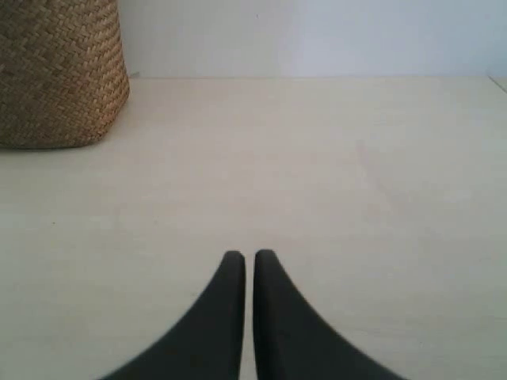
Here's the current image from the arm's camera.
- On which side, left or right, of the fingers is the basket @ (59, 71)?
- Left.
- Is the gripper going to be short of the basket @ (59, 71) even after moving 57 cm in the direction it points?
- No.
